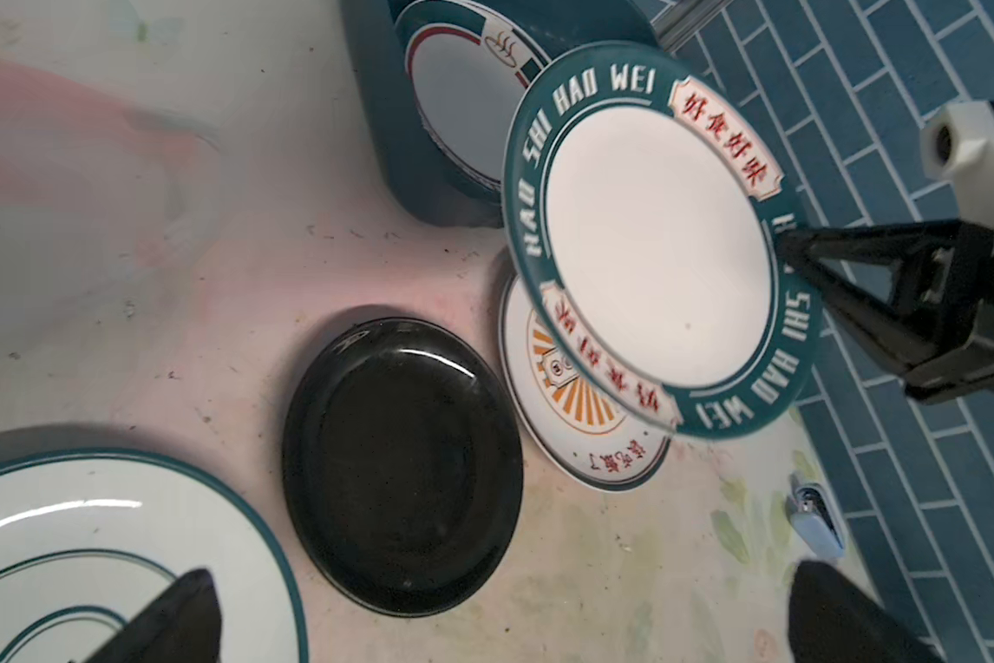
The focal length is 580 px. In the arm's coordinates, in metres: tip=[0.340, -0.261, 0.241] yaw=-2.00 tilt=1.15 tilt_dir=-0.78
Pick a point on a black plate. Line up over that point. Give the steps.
Black plate: pixel (400, 434)
Where the gripper would land: (164, 635)
Gap right in the image ~ 0.097 m
Gap up in the image ~ 0.093 m
Image right, in the arm's axes = (cos(yaw), sin(yaw)) = (cos(-2.00), sin(-2.00)) = (-0.416, -0.909)
Image up, in the arm's axes = (-sin(yaw), cos(yaw)) = (0.909, -0.416)
Move = gap right * image right + gap up * image up = 0.097 * (-0.416, -0.909) + 0.093 * (0.909, -0.416) = (0.044, -0.127) m
Goal = tip + move = (0.340, -0.261) + (0.044, -0.127) = (0.384, -0.388) m
Distance to move = sqrt(0.044**2 + (-0.127)**2) = 0.134 m
Lined up to begin with (within 0.02 m)? 0.134 >= 0.02, so no
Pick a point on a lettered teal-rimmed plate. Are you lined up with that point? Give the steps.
Lettered teal-rimmed plate: pixel (649, 202)
Where the gripper would land: (164, 635)
Gap right in the image ~ 0.128 m
Gap up in the image ~ 0.160 m
Image right, in the arm's axes = (cos(yaw), sin(yaw)) = (cos(-2.00), sin(-2.00)) = (-0.416, -0.909)
Image up, in the arm's axes = (-sin(yaw), cos(yaw)) = (0.909, -0.416)
Move = gap right * image right + gap up * image up = 0.128 * (-0.416, -0.909) + 0.160 * (0.909, -0.416) = (0.092, -0.183) m
Goal = tip + move = (0.340, -0.261) + (0.092, -0.183) = (0.432, -0.444) m
Distance to move = sqrt(0.092**2 + (-0.183)**2) = 0.205 m
Lined up (within 0.02 m)? 0.205 >= 0.02, so no
